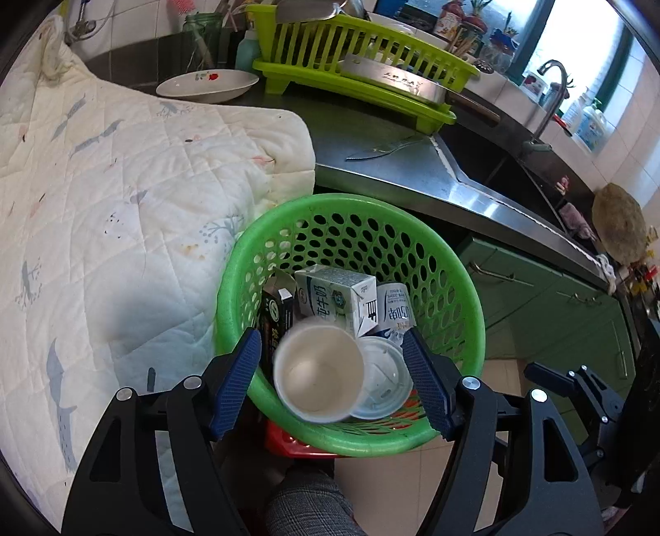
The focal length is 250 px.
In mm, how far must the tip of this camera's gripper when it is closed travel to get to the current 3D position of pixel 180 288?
102

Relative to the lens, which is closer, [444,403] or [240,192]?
[444,403]

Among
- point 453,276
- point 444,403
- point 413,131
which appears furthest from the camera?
point 413,131

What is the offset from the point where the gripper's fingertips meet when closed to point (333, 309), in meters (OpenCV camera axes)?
(0.001, 0.015, 0.161)

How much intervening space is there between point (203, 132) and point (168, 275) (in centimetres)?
19.4

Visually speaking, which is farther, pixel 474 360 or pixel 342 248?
pixel 342 248

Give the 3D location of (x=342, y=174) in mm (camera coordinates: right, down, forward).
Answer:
(12, -107, 282)

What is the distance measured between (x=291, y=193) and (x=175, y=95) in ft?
0.946

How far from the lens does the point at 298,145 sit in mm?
252

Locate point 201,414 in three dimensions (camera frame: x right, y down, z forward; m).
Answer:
(-0.040, 0.046, 0.061)

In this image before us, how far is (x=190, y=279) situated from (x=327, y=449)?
0.492ft

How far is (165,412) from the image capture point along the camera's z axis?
6.1cm

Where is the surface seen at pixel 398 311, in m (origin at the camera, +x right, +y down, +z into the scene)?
(0.081, 0.054, 0.301)

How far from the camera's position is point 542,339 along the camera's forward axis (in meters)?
0.772

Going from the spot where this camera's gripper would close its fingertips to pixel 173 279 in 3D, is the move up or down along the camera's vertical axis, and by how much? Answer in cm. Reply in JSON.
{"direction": "up", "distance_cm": 2.6}

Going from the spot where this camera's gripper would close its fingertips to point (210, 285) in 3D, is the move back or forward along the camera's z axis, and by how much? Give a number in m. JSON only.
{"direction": "forward", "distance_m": 0.034}

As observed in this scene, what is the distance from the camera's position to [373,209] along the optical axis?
0.303 metres

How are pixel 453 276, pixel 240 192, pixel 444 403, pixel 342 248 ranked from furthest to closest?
pixel 342 248
pixel 453 276
pixel 240 192
pixel 444 403

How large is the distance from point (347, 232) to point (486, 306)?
42.5 cm

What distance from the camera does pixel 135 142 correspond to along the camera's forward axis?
208mm

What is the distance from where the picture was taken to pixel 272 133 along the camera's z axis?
25.1cm

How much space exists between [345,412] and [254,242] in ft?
0.558

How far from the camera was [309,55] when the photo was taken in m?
0.320

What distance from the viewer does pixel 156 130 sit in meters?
0.225

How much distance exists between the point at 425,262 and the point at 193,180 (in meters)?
0.280

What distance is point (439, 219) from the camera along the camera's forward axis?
336 mm
